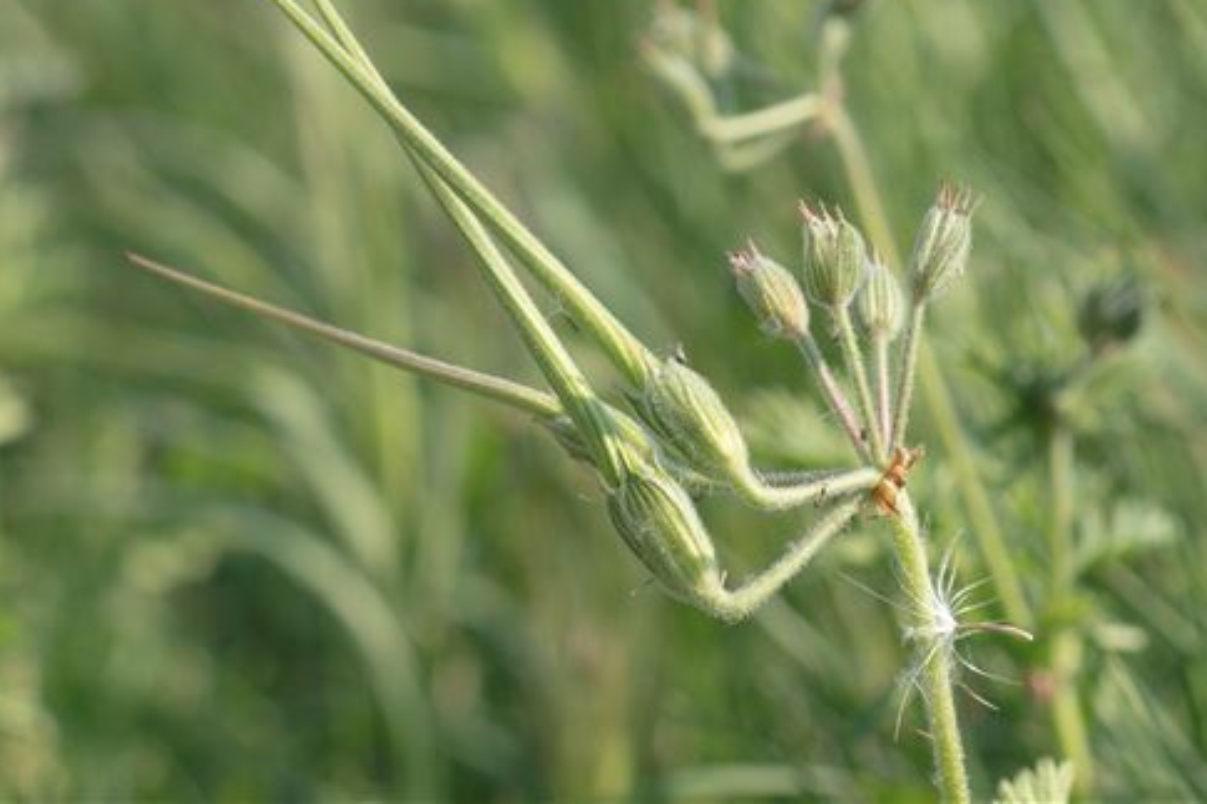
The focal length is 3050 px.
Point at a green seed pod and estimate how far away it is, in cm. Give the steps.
Position in the image: (663, 531)
Edges: (628, 476), (700, 588)
Span in pixels = sqrt((700 - 628)^2 + (588 - 476)^2) = 133 px
Physical span ≈ 1.2 cm
Depth = focal length * physical span / span in pixels = 3050 * 1.2 / 133 = 27.5 cm
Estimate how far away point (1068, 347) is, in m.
0.41
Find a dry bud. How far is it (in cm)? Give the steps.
Position in the image: (770, 294)
Edges: (737, 252), (802, 334)
Span in pixels = sqrt((802 - 737)^2 + (334 - 252)^2) = 105 px
Physical span ≈ 1.0 cm
Depth = focal length * physical span / span in pixels = 3050 * 1.0 / 105 = 29.0 cm
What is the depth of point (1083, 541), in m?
0.39
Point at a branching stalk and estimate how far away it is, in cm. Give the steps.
Position in the image: (859, 377)
Edges: (837, 307), (882, 456)
Span in pixels = sqrt((882 - 837)^2 + (456 - 307)^2) = 156 px
Physical span ≈ 1.5 cm
Depth = focal length * physical span / span in pixels = 3050 * 1.5 / 156 = 29.3 cm
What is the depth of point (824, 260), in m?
0.30
